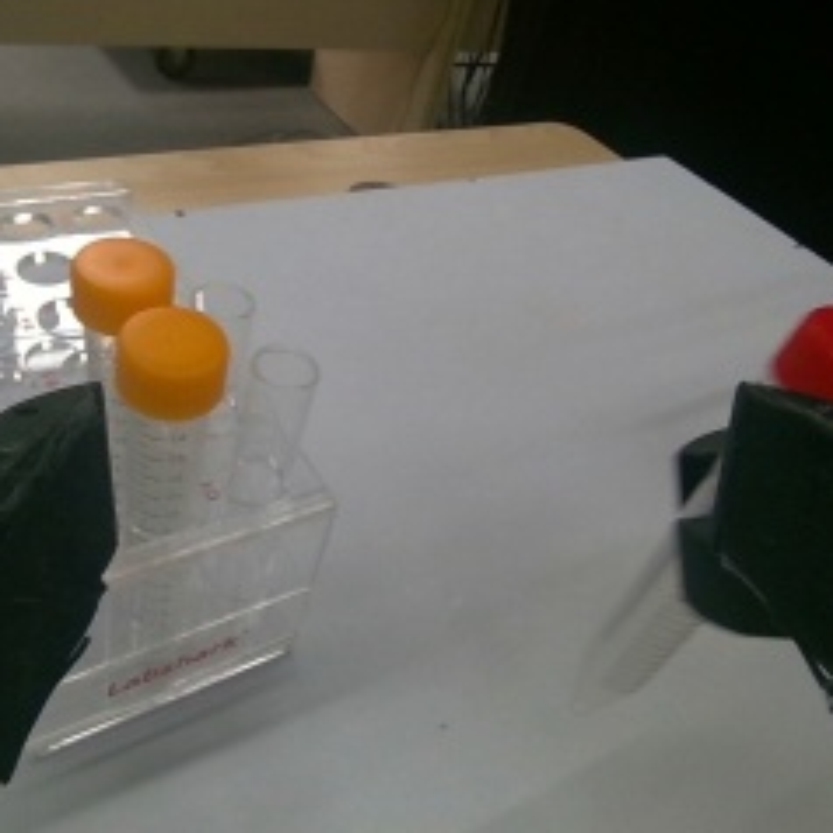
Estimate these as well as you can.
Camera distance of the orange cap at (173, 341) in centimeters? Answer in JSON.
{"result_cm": 14.0}
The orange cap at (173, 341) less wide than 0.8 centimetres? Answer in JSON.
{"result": false}
